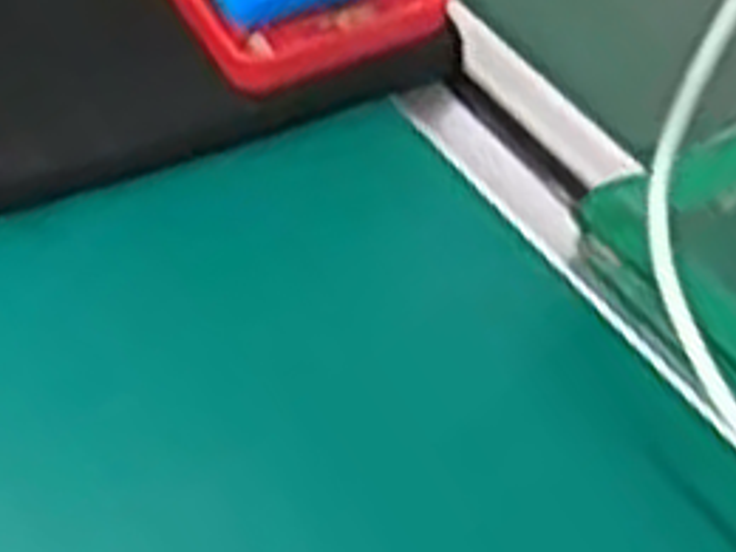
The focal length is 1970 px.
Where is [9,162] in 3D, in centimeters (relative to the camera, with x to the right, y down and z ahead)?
(-8.8, -2.8, 48.2)

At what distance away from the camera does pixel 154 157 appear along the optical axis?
0.493m

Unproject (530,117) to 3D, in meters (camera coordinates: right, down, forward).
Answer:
(0.044, -0.043, 0.542)

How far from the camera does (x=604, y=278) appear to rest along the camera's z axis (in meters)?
0.476

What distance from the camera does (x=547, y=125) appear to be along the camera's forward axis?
0.545 meters

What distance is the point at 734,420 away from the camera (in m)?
0.401

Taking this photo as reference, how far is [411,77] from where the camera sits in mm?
517

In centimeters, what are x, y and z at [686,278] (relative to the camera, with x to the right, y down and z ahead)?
(6.5, 0.0, 41.1)

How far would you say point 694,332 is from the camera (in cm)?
40.2

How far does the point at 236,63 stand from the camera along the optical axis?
502 millimetres

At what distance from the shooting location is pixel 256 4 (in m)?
0.506

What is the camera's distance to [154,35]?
0.503m
